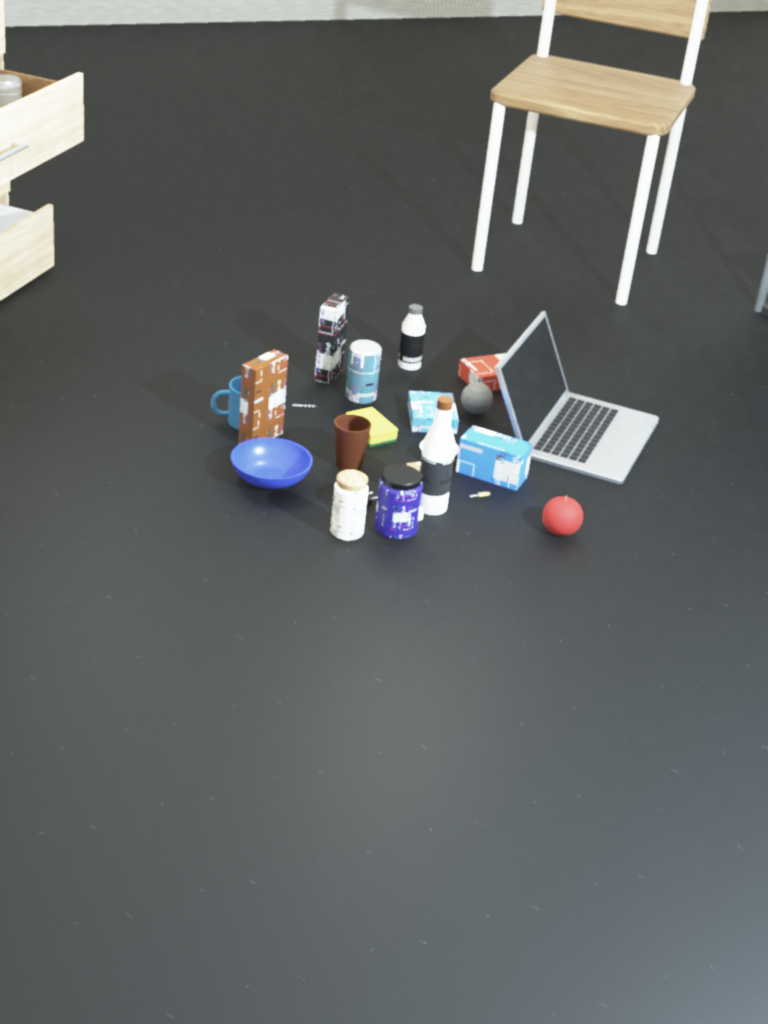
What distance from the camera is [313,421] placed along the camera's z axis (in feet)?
10.210

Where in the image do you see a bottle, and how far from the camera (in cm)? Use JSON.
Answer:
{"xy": [438, 459], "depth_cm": 278.7}

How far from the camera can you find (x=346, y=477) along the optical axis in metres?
2.701

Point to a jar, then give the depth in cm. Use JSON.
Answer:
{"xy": [349, 505], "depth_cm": 270.0}

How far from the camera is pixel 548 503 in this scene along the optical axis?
9.245 feet

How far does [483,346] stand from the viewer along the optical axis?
3.491 m

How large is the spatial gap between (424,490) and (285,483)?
0.855 feet

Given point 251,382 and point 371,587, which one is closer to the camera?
point 371,587

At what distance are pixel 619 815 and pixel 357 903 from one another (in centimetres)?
43.2

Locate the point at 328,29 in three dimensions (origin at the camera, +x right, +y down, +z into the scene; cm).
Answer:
(-20.9, -181.5, 568.7)

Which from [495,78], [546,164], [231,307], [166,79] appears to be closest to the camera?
[231,307]

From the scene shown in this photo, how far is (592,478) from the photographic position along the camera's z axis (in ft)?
9.924

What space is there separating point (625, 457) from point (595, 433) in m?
0.103

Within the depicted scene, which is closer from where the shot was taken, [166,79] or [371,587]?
[371,587]

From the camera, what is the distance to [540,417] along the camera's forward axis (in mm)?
3154

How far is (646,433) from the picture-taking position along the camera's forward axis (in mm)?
3183

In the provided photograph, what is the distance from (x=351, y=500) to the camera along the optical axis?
8.839ft

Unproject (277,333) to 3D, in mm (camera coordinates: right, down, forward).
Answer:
(-243, -407, 3444)

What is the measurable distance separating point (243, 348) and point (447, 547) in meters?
0.855
